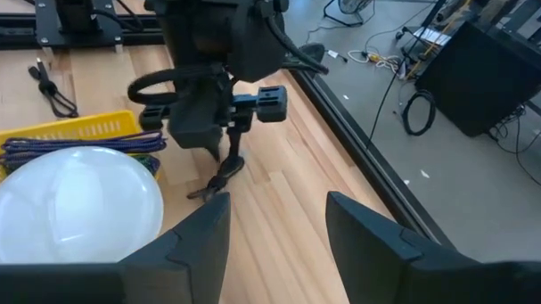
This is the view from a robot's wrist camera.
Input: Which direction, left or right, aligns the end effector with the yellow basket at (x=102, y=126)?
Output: Left, judging by the image.
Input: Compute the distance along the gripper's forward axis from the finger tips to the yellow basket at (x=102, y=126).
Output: Something like 247mm.
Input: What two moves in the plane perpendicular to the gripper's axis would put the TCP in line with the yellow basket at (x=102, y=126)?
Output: Go 198mm to the left and 37mm down.
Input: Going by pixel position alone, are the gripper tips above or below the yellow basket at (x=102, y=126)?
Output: In the picture, the gripper tips are below the yellow basket at (x=102, y=126).
